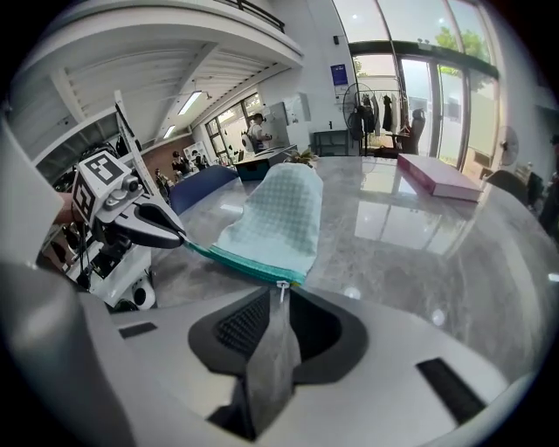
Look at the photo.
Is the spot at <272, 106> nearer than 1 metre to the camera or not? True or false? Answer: false
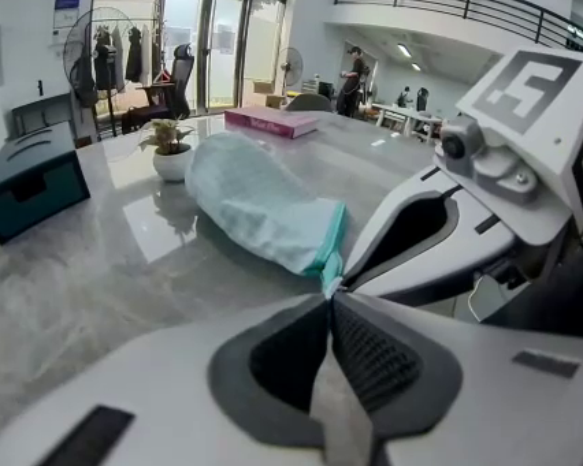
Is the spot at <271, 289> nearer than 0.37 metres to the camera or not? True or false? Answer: true
